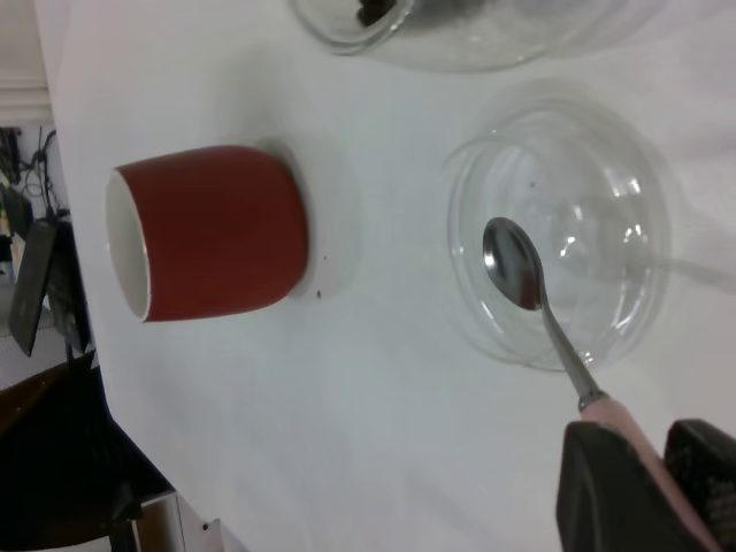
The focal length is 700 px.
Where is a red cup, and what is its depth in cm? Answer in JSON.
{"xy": [208, 235], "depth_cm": 33.7}
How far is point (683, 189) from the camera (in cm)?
19.4
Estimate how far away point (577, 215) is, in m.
0.23
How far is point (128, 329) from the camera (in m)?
0.79
